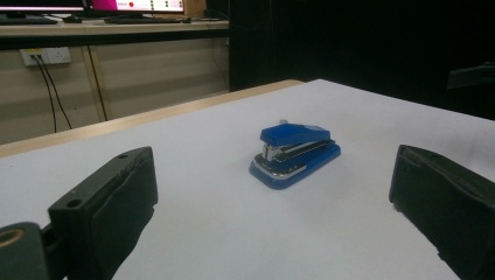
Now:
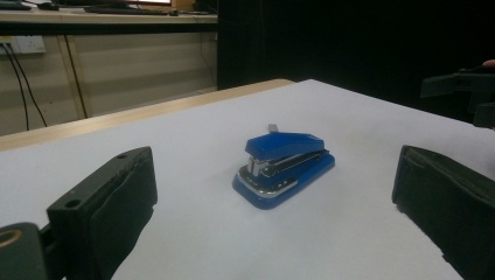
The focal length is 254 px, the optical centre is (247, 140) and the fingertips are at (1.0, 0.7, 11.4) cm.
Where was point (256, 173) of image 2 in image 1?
[269, 159]
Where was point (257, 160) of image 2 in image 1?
[270, 146]
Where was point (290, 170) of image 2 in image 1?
[299, 157]
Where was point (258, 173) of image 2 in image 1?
[271, 158]
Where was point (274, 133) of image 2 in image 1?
[285, 124]
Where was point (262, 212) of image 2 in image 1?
[275, 192]
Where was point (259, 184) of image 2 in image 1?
[273, 168]
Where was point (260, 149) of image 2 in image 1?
[273, 137]
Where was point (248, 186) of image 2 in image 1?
[263, 170]
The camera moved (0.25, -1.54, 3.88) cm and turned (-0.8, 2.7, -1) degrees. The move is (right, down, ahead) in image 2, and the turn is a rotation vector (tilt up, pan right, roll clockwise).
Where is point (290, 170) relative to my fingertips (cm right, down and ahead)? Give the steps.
In image 1: (299, 157)
Lens distortion: small
Without the rotation = (299, 157) rotated by (0.8, -2.7, 1) degrees = (286, 154)
Disparity in y = 154 - 170 = -16 px
Pixels from centre = 154 - 140 = 14 px
Depth = (focal length · move down - pixels from centre · move ahead) / disparity = (254 · (-1.54) - 14 · 3.88) / (-16) = (-391.16 - 54.32) / (-16) = -445.48 / (-16) = 27.8 cm
Right of the camera ≈ 4.6 cm
Down from the camera ≈ 3.4 cm
Offset = (right, down, depth) - fingertips = (4.6, 3.4, 27.8) - (1.0, 0.7, 11.4) = (3.6, 2.7, 16.4) cm
Between the fingers? no
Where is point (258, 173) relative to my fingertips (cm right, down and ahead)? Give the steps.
In image 1: (271, 158)
Lens distortion: small
Without the rotation = (271, 158) rotated by (0.8, -2.7, 1) degrees = (259, 155)
Disparity in y = 155 - 173 = -18 px
Pixels from centre = 155 - 140 = 15 px
Depth = (focal length · move down - pixels from centre · move ahead) / disparity = (254 · (-1.54) - 15 · 3.88) / (-18) = (-391.16 - 58.2) / (-18) = -449.36 / (-18) = 25.0 cm
Right of the camera = (x - centre x) · depth / focal length = (258 - 247) · 25.0 / 254 = 1.1 cm
Down from the camera = (y - centre y) · depth / focal length = (173 - 140) · 25.0 / 254 = 3.2 cm
Offset = (right, down, depth) - fingertips = (1.1, 3.2, 25.0) - (1.0, 0.7, 11.4) = (0.1, 2.5, 13.6) cm
Between the fingers? no
